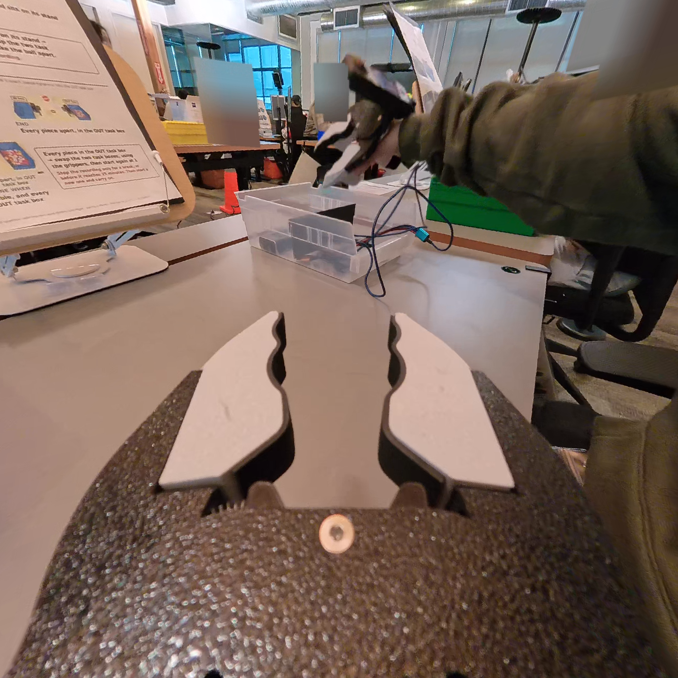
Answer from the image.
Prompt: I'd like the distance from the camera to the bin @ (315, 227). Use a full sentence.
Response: The bin @ (315, 227) lies at roughly 461 mm from the camera.

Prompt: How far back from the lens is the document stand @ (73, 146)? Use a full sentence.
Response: The document stand @ (73, 146) is at a depth of 355 mm.

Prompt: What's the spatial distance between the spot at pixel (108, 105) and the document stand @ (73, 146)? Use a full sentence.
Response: The 3D distance between the spot at pixel (108, 105) and the document stand @ (73, 146) comes to 87 mm.

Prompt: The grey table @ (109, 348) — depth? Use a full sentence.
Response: The camera is separated from the grey table @ (109, 348) by 323 mm.

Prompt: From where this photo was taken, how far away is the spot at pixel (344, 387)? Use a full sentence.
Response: The picture puts the spot at pixel (344, 387) at a depth of 293 mm.

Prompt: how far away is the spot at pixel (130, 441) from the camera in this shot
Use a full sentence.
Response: From where the picture was taken, the spot at pixel (130, 441) is about 68 mm away.

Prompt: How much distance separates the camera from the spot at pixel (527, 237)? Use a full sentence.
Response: The estimated depth of the spot at pixel (527, 237) from the camera is 711 mm.

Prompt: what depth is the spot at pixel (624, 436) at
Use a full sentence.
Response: The camera is separated from the spot at pixel (624, 436) by 255 mm.

